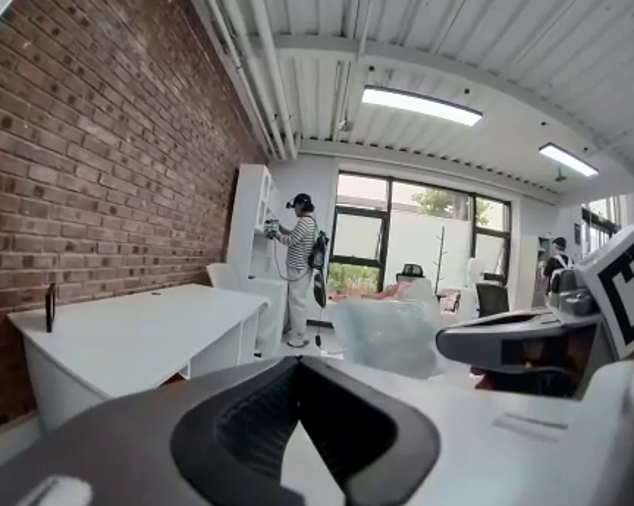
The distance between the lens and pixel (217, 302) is 112.5cm.
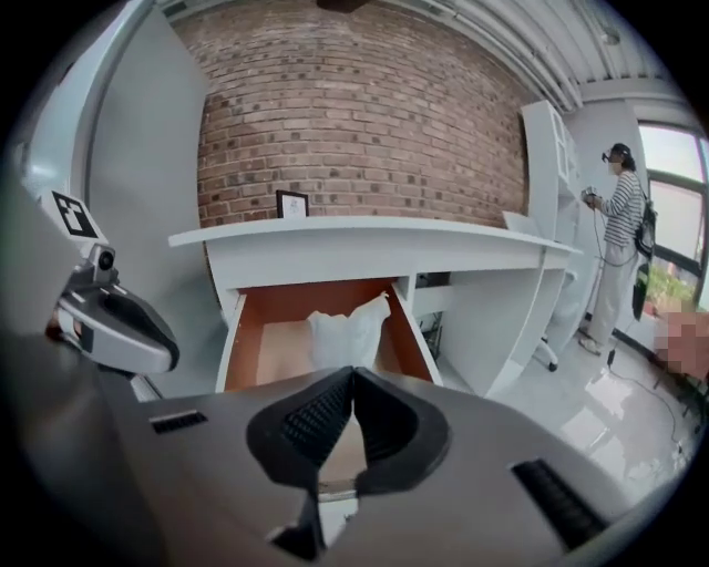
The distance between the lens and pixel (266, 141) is 53.0cm.
